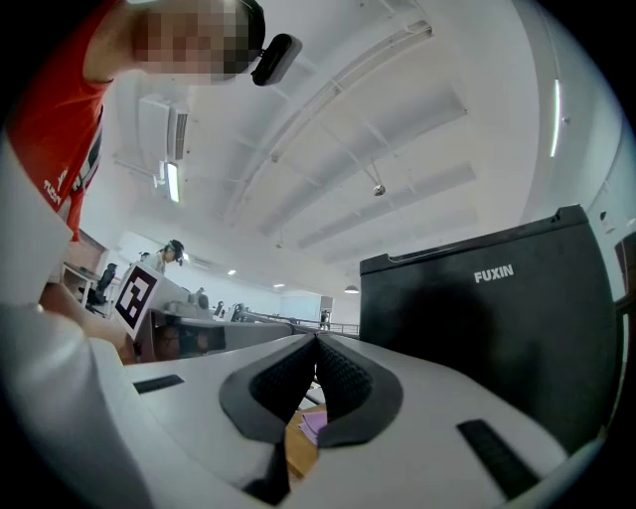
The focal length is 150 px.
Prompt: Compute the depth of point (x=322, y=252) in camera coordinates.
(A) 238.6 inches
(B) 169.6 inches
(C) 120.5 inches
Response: (A)

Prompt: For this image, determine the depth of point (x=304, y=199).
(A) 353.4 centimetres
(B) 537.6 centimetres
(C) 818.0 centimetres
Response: (A)

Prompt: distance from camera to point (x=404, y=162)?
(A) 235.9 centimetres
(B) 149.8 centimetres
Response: (A)

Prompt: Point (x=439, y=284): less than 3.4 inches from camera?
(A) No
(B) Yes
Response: (A)

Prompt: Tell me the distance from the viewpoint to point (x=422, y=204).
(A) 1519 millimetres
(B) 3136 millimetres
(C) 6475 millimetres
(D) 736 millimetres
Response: (B)

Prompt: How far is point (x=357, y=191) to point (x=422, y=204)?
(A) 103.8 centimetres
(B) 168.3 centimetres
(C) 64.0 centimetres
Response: (B)

